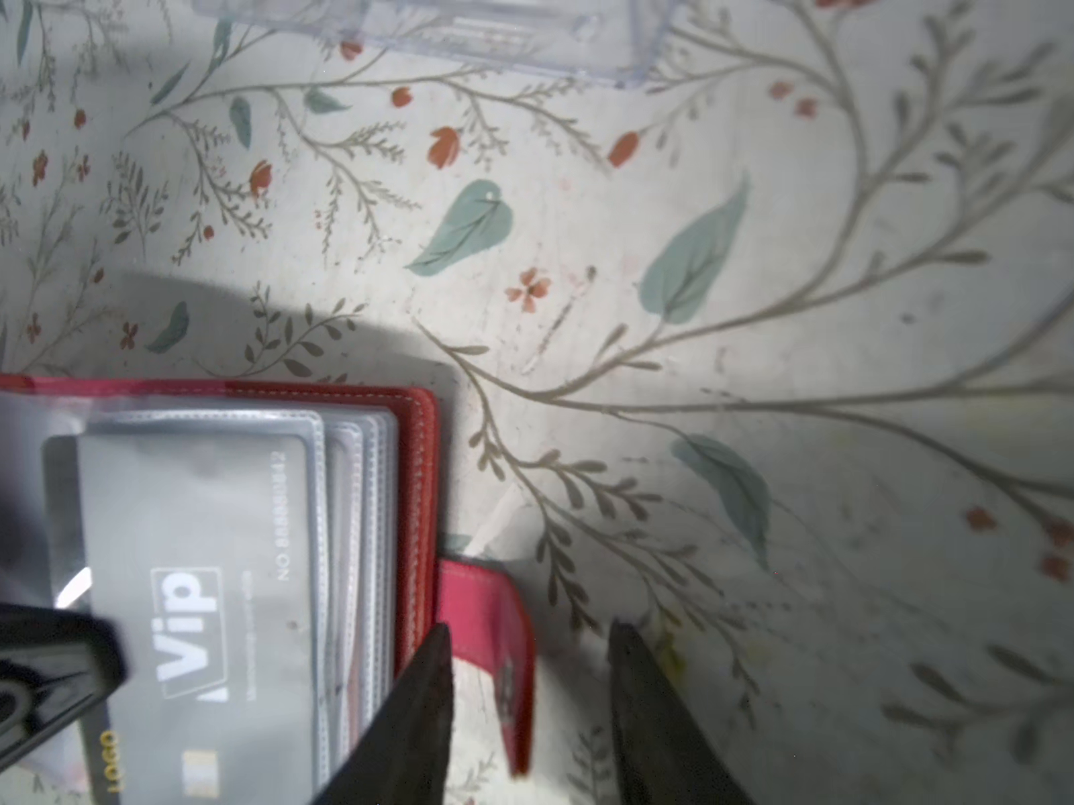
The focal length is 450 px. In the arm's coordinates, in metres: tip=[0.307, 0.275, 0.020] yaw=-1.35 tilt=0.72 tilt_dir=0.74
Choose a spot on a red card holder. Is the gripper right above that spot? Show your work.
Red card holder: at (415, 475)
Going straight down, the gripper lands at: (558, 638)
Error right in the image ≈ -0.031 m
Error up in the image ≈ 0.034 m
Image right, in the arm's axes = (cos(yaw), sin(yaw)) = (cos(-1.35), sin(-1.35)) = (0.219, -0.976)
Image up, in the arm's axes = (-sin(yaw), cos(yaw)) = (0.976, 0.219)
Move = error right × image right + error up × image up = -0.031 × (0.219, -0.976) + 0.034 × (0.976, 0.219) = (0.026, 0.038) m
Target = tip + move = (0.307, 0.275) + (0.026, 0.038) = (0.333, 0.313) m
Length of the move = √(0.026² + 0.038²) = 0.046 m
Lined up (within 0.02 m)? 0.046 ≥ 0.02, so no
